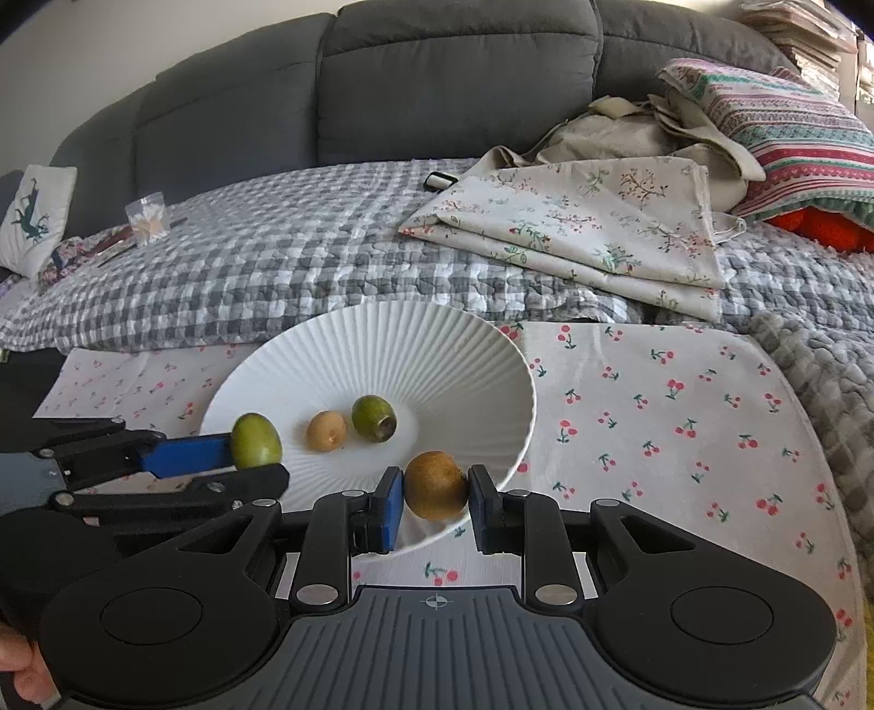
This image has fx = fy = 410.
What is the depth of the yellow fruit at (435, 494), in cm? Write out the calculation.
Real size ~ 2.4 cm
Opposite edges: (435, 451), (435, 520)
Size in pixels = 520 - 451 = 69 px
Depth = focal length * real size / size in pixels = 410 * 2.4 / 69 = 14.3 cm
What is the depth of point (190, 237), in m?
0.476
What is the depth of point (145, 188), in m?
0.809
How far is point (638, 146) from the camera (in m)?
0.427
